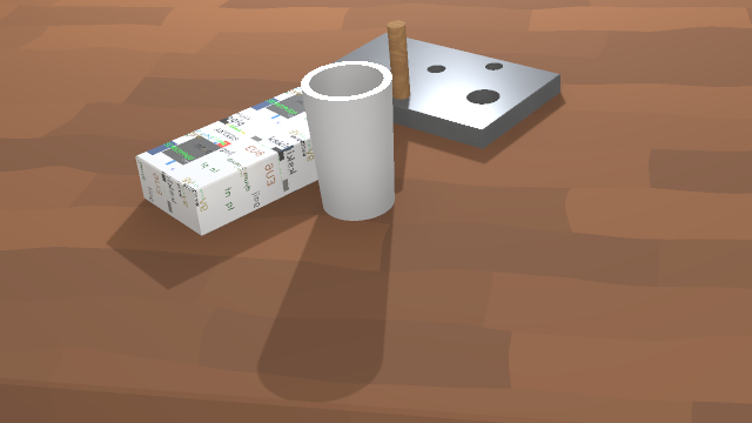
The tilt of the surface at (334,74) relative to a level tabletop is 87 degrees.
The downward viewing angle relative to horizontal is 31 degrees.
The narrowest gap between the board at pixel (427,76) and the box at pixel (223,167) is 34 mm.
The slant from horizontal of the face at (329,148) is 87 degrees.
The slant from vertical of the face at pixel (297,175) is 0 degrees.
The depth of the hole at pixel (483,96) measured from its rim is 7 mm.
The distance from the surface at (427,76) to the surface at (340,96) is 135 mm.
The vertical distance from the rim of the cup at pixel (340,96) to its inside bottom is 69 mm.
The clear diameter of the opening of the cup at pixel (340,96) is 41 mm.
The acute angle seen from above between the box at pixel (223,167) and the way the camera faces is 52 degrees.
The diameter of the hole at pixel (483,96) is 22 mm.
